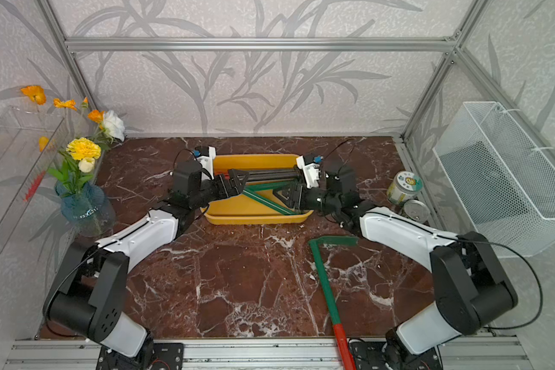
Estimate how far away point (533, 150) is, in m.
0.688
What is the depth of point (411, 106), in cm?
118.0
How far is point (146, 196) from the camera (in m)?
1.062
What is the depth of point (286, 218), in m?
0.962
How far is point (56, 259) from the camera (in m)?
0.949
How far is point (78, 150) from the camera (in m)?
0.760
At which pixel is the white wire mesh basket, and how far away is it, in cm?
(528, 215), 60.8 cm
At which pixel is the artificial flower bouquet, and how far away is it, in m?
(84, 147), 0.772 m
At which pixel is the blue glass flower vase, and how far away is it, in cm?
(86, 209), 88.1 cm
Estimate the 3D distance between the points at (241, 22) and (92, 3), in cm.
42.2
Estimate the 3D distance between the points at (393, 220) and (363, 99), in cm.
67.8
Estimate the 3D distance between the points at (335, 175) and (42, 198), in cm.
80.6
